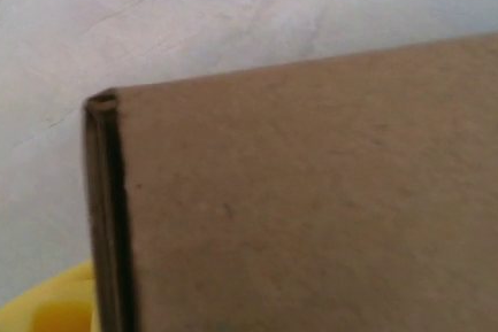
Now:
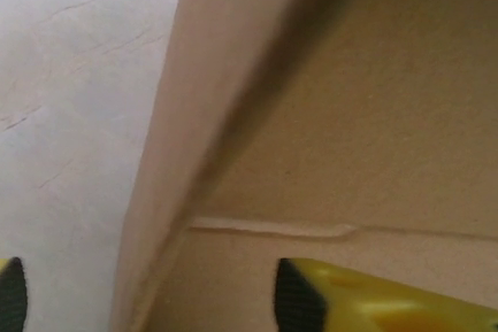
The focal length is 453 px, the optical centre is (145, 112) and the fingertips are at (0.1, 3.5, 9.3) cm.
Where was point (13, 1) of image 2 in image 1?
[61, 15]
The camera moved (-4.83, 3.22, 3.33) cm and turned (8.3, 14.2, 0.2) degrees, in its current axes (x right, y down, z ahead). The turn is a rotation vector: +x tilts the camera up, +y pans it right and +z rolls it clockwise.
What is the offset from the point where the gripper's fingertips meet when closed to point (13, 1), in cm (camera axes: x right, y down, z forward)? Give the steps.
Same point in image 1: (61, 15)
Lens distortion: small
Without the rotation = (61, 15) rotated by (-8.3, -14.2, -0.2) degrees = (-61, 78)
Disparity in y = 78 - 1 = 77 px
Pixels from centre = 78 - 112 = -34 px
Depth = (focal length · move down - pixels from centre · move ahead) / disparity = (453 · 3.22 - (-34) · 3.33) / 77 = (1458.66 - (-113.22)) / 77 = 1571.88 / 77 = 20.4 cm
Right of the camera = (x - centre x) · depth / focal length = (13 - 145) · 20.4 / 453 = -5.9 cm
Down from the camera = (y - centre y) · depth / focal length = (1 - 112) · 20.4 / 453 = -5.0 cm
From the fingertips = (right, down, depth) - fingertips = (-5.9, -5.0, 20.4) - (0.1, 3.5, 9.3) = (-6.0, -8.5, 11.1) cm
Would the fingertips close on that exact spot? no
